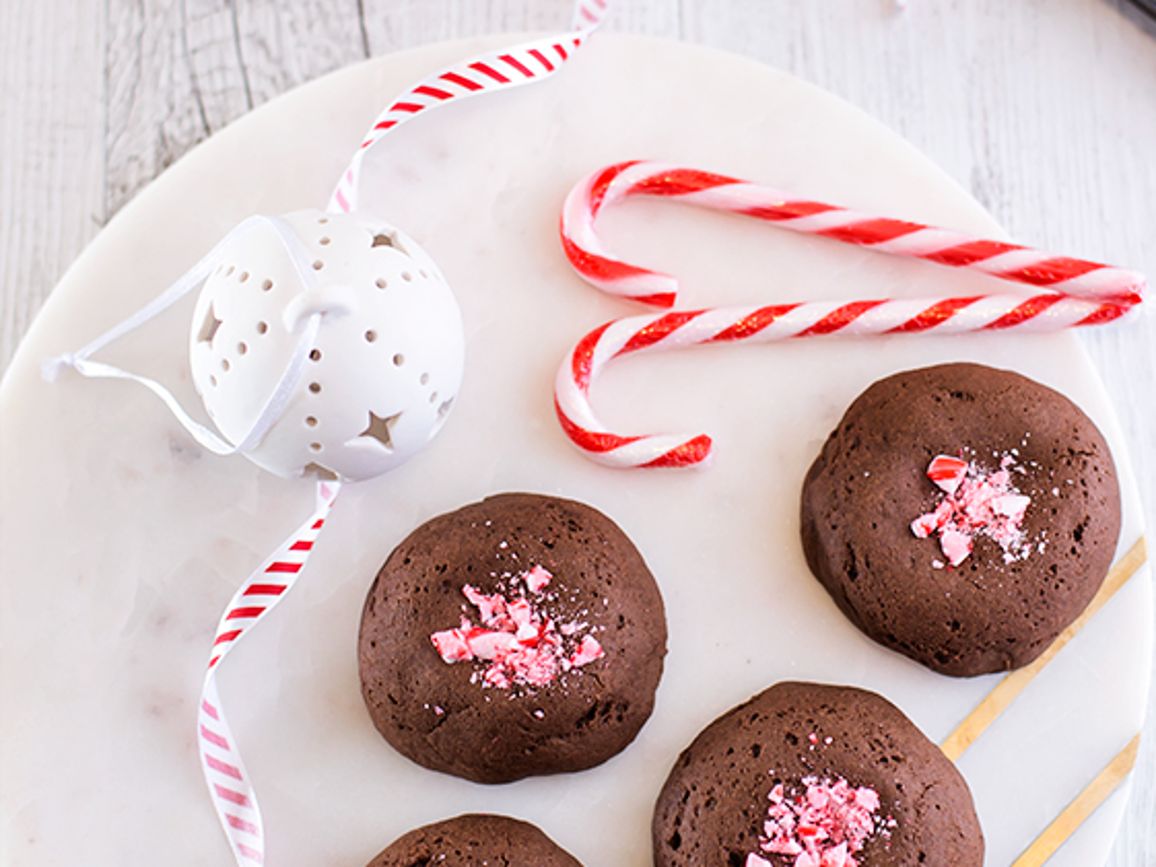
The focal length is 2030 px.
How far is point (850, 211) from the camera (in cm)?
51.6
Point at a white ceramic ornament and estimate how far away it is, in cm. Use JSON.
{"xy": [345, 334], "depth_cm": 44.2}
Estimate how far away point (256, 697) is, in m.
0.494
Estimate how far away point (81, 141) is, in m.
0.551
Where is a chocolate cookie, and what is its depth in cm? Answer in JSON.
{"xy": [819, 847], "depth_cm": 46.2}
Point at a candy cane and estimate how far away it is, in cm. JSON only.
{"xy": [804, 223], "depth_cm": 51.4}
